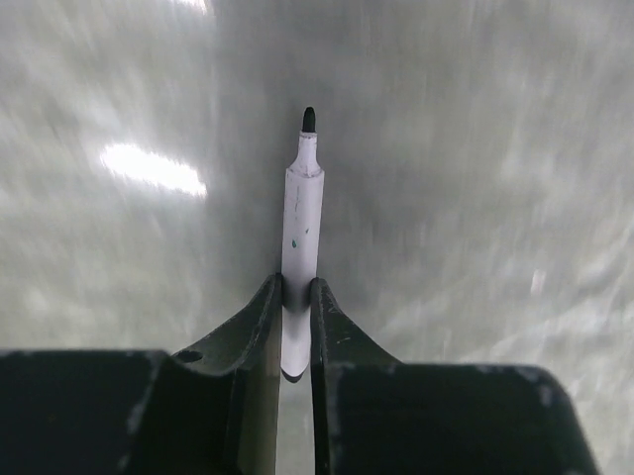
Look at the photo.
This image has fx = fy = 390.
Find the depth of the spot at pixel (164, 199). Measure in centimeters.
13.2 centimetres or so.
Find the depth of the spot at pixel (204, 188). Measure in centimeters.
13.2 centimetres or so.
Find the depth of the spot at pixel (220, 222). Measure in centimeters.
13.9 centimetres or so.
